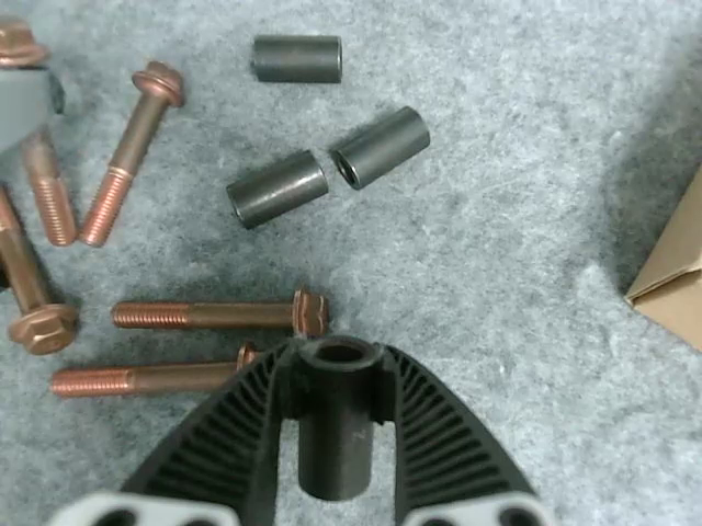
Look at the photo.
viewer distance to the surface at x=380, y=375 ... 115 mm
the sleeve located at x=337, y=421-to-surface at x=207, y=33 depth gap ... 96 mm
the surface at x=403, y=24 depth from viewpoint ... 212 mm
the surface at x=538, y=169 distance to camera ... 191 mm
